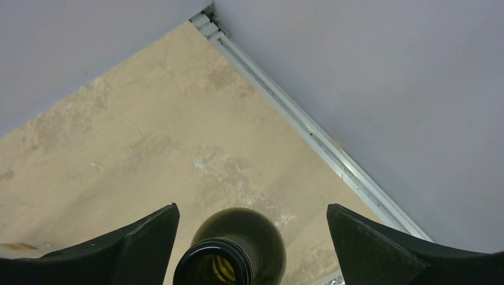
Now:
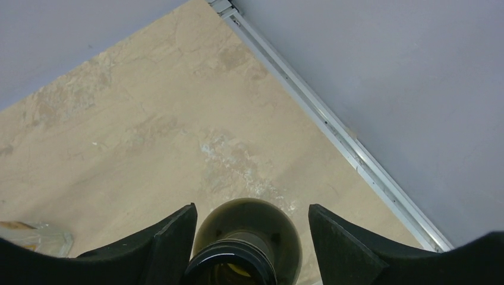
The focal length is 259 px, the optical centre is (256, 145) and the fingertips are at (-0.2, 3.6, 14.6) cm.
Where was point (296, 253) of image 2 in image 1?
[281, 255]
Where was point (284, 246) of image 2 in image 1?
[270, 249]
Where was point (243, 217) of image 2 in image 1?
[232, 224]
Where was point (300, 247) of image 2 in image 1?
[284, 251]
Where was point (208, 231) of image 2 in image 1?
[201, 237]
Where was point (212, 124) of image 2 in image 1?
[204, 141]
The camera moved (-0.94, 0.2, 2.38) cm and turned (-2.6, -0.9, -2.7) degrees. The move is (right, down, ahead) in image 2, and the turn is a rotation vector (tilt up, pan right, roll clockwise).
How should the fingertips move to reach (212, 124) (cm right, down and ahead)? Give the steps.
Same point in image 1: (204, 141)
Lens distortion: small
Without the rotation = (204, 141) rotated by (2.6, 0.9, 2.7) degrees = (209, 127)
Shift in x = 209 − 212 = -3 px, too small to triangulate
Depth ≈ 39.4 cm
Right of the camera = (x − centre x) × depth / focal length = (212 − 256) × 39.4 / 259 = -6.7 cm
Down from the camera = (y − centre y) × depth / focal length = (124 − 145) × 39.4 / 259 = -3.2 cm
Offset = (right, down, depth) − fingertips = (-6.7, -3.2, 39.4) − (-0.2, 3.6, 14.6) = (-6.5, -6.8, 24.8) cm
Would closing now pinch that exact spot? no
